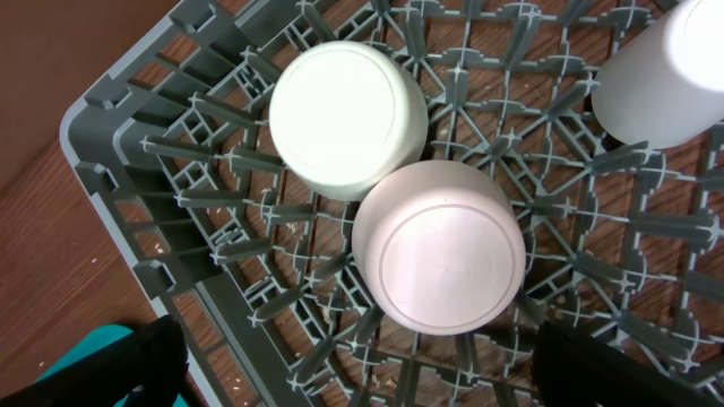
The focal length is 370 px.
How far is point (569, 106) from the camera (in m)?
0.269
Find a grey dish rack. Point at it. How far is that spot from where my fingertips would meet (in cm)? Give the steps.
Where the fingertips would meet: pixel (357, 336), depth ≈ 9.5 cm
Grey dish rack: pixel (230, 259), depth ≈ 28.4 cm
Forward = object depth - fingertip depth = 28.4 - 9.5 = 18.9 cm
Right of the fingertips ≈ -9.9 cm
Down from the fingertips ≈ 1.0 cm
Total distance = √(forward² + right² + down²) = √(18.9² + (-9.9)² + 1.0²) = 21.4 cm
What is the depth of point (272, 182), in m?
0.356
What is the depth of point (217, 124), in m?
0.360
